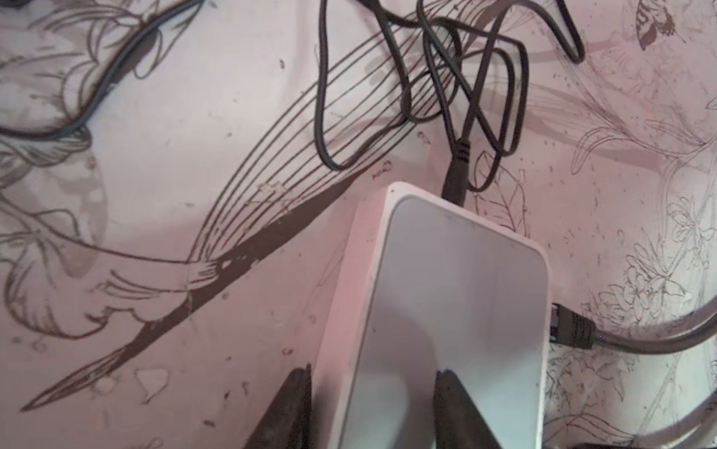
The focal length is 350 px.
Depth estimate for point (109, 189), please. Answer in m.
0.093 meters
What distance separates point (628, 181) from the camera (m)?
0.187 meters
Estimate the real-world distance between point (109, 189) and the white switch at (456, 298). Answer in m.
0.096 meters
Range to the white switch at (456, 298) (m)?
0.101 meters
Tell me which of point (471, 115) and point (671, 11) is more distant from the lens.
point (671, 11)
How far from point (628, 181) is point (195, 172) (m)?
0.212 meters
